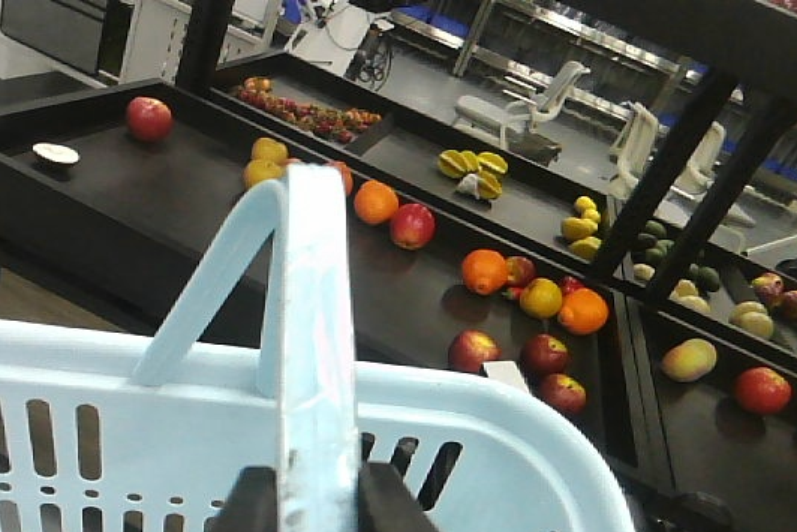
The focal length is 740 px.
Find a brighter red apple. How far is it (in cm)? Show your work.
Pixel: (412, 224)
Endpoints: (412, 203), (412, 249)
Size in the image = 249 - 203 = 46 px
True size: about 9.5 cm
Depth = focal length * true size / size in the image = 740 * 9.5 / 46 = 152.8 cm
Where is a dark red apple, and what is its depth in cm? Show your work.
Pixel: (149, 119)
Endpoints: (126, 119), (173, 119)
Size in the image = 173 - 126 = 47 px
True size: about 9.1 cm
Depth = focal length * true size / size in the image = 740 * 9.1 / 47 = 143.3 cm
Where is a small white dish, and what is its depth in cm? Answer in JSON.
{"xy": [59, 156], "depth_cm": 125.9}
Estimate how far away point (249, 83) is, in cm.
207.4
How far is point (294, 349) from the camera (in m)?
0.137
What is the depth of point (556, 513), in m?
0.247
